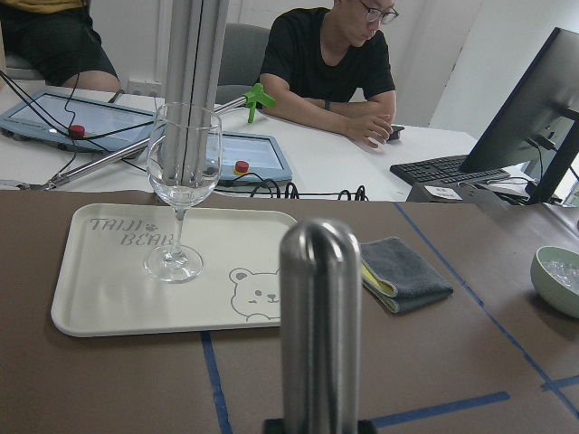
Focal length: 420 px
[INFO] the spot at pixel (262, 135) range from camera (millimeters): 1109
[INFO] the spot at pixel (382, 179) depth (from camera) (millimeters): 1123
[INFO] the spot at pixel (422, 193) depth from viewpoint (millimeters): 971
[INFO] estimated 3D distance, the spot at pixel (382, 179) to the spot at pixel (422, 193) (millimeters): 170
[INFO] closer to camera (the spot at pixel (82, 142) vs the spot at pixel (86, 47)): spot at pixel (82, 142)
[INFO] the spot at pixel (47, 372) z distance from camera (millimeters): 370
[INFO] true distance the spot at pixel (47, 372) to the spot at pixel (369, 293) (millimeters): 376
